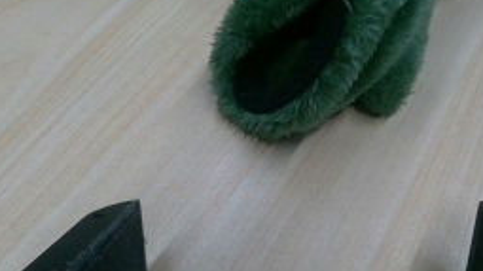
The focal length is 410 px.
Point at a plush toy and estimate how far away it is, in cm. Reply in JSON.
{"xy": [322, 33], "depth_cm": 10.5}
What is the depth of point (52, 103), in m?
0.131
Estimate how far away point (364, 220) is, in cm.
11.2
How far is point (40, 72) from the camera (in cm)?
13.7
